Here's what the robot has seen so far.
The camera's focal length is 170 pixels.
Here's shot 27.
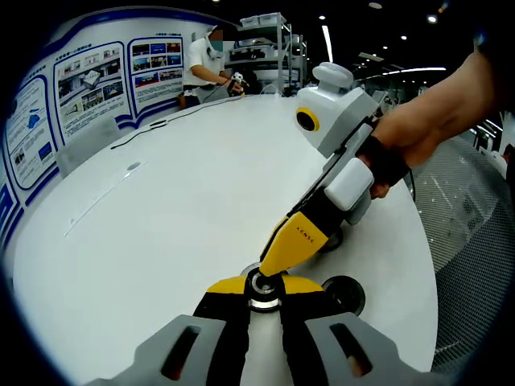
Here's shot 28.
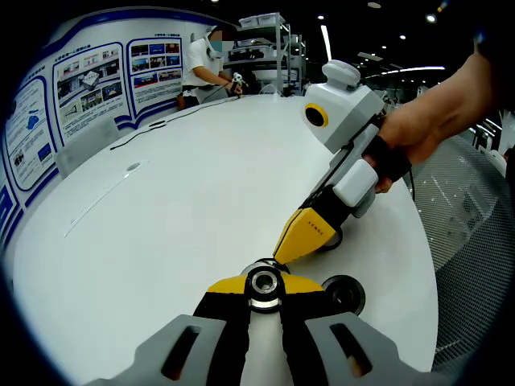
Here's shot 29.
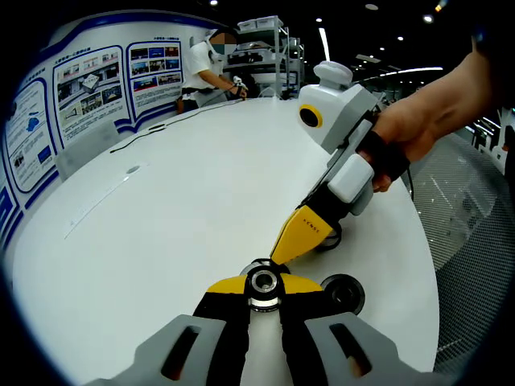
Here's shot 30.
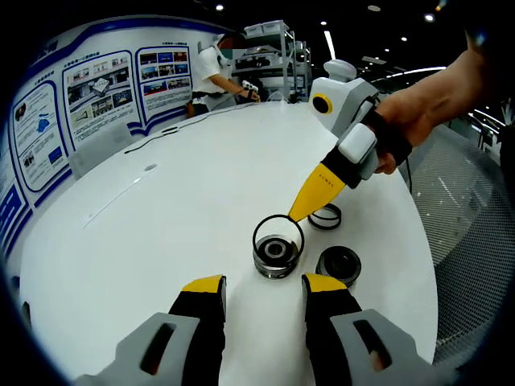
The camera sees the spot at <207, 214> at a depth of 22.8 centimetres.
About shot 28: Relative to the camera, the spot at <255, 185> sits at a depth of 25.1 centimetres.
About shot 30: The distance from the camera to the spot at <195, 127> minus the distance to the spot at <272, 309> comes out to 63.1 centimetres.
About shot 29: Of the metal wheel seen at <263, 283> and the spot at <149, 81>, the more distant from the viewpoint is the spot at <149, 81>.
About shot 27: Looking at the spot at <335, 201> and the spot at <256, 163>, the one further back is the spot at <256, 163>.
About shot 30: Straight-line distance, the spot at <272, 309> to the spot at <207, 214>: 15.3 centimetres.
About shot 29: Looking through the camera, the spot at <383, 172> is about 13.7 centimetres away.
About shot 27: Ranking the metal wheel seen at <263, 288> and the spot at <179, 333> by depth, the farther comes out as the metal wheel seen at <263, 288>.
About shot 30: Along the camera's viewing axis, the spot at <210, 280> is 9.6 centimetres out.
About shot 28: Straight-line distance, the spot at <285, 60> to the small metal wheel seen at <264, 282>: 317.5 centimetres.
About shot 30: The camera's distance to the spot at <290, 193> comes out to 25.1 centimetres.
